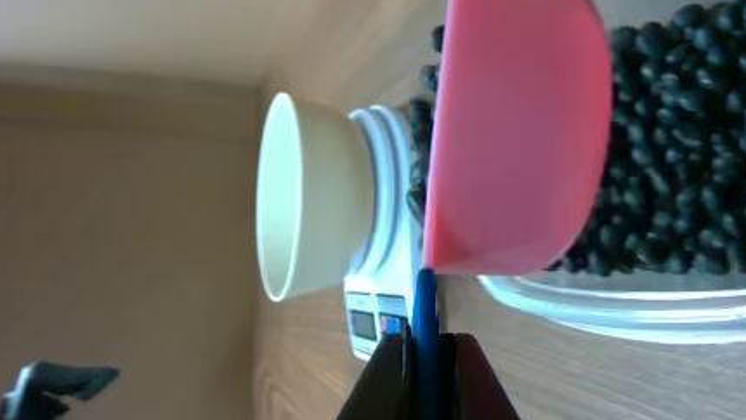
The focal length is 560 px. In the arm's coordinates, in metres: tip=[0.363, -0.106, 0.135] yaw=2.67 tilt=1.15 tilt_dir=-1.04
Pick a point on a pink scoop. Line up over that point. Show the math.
Pink scoop: pixel (524, 92)
Spot straight below the gripper: (728, 319)
Error right in the image ≈ 0.003 m
Error up in the image ≈ 0.047 m
Image right, in the arm's axes = (cos(yaw), sin(yaw)) = (cos(2.67), sin(2.67)) = (-0.891, 0.454)
Image up, in the arm's axes = (-sin(yaw), cos(yaw)) = (-0.454, -0.891)
Move = error right × image right + error up × image up = 0.003 × (-0.891, 0.454) + 0.047 × (-0.454, -0.891) = (-0.024, -0.041) m
New position = tip + move = (0.363, -0.106) + (-0.024, -0.041) = (0.339, -0.147) m
Length of the move = √((-0.024)² + (-0.041)²) = 0.048 m
Lined up already (within 0.02 m)? 0.048 ≥ 0.02, so no
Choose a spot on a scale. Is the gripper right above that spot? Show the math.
Scale: pixel (380, 276)
Spot straight below the gripper: (728, 319)
Error right in the image ≈ -0.345 m
Error up in the image ≈ -0.032 m (measured parallel to the ground, though from here the point appears above the landing spot)
Image right, in the arm's axes = (cos(yaw), sin(yaw)) = (cos(2.67), sin(2.67)) = (-0.891, 0.454)
Image up, in the arm's axes = (-sin(yaw), cos(yaw)) = (-0.454, -0.891)
Move = error right × image right + error up × image up = -0.345 × (-0.891, 0.454) + (-0.032) × (-0.454, -0.891) = (0.322, -0.128) m
New position = tip + move = (0.363, -0.106) + (0.322, -0.128) = (0.685, -0.234) m
Length of the move = √(0.322² + (-0.128)²) = 0.347 m
Lined up (within 0.02 m)? 0.347 ≥ 0.02, so no
